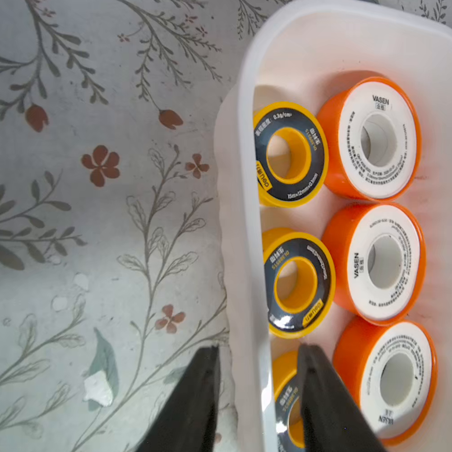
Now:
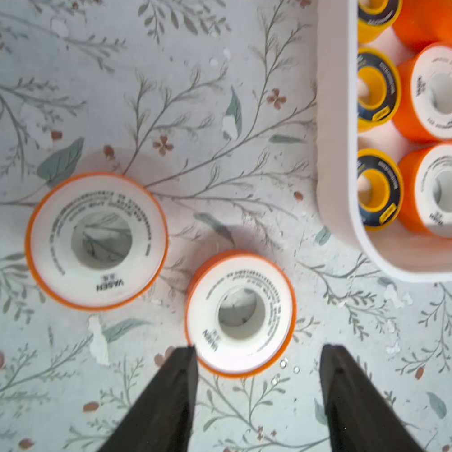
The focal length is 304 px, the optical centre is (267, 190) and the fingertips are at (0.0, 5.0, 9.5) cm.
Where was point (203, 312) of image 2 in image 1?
out of view
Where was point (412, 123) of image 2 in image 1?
[351, 309]
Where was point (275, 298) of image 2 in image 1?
out of view
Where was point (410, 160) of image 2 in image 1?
[351, 349]
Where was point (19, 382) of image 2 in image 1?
out of view
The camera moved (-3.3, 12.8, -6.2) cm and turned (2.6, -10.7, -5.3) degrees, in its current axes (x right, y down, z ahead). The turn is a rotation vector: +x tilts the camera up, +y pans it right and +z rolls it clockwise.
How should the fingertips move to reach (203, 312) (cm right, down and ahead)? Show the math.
In image 1: out of view, so can't triangulate
Depth ≈ 18.1 cm
Right of the camera ≈ -3.8 cm
Down from the camera ≈ 6.8 cm
From the fingertips = (right, down, depth) - fingertips = (-3.8, 6.8, 18.1) - (0.0, 5.0, 9.5) = (-3.8, 1.8, 8.6) cm
Between the fingers? no
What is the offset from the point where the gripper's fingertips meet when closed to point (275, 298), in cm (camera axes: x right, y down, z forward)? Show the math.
In image 1: out of view, so can't triangulate
Depth ≈ 19.2 cm
Right of the camera ≈ 0.5 cm
Down from the camera ≈ 6.4 cm
From the fingertips = (right, down, depth) - fingertips = (0.5, 6.4, 19.2) - (0.0, 5.0, 9.5) = (0.5, 1.4, 9.7) cm
Between the fingers? no
